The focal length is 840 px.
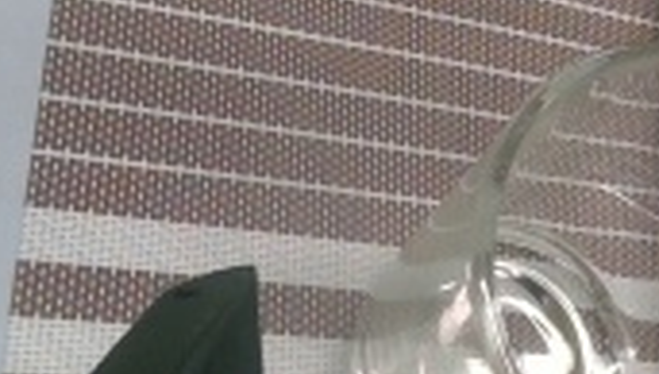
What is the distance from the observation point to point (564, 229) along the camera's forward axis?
201mm

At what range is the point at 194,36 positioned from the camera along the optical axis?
20.0 cm

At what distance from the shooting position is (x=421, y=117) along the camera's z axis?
20.7 centimetres

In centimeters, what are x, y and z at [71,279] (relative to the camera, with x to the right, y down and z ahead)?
(-5.1, 1.9, 17.4)

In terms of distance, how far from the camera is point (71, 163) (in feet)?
0.599

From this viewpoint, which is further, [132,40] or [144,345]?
[132,40]

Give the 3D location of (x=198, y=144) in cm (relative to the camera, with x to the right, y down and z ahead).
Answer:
(-2.8, -0.9, 19.0)

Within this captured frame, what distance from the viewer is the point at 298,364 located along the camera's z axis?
178 millimetres

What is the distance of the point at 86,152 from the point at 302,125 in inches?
1.87

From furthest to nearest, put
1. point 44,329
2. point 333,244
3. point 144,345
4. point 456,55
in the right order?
point 456,55, point 333,244, point 44,329, point 144,345

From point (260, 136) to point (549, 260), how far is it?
0.246 ft

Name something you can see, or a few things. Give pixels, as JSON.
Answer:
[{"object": "glass", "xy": [572, 348]}]

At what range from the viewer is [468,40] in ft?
0.715

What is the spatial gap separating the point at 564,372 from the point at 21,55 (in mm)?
139

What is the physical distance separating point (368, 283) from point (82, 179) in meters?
0.064

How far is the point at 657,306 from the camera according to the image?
0.665 ft

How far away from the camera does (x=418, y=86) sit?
20.9 cm
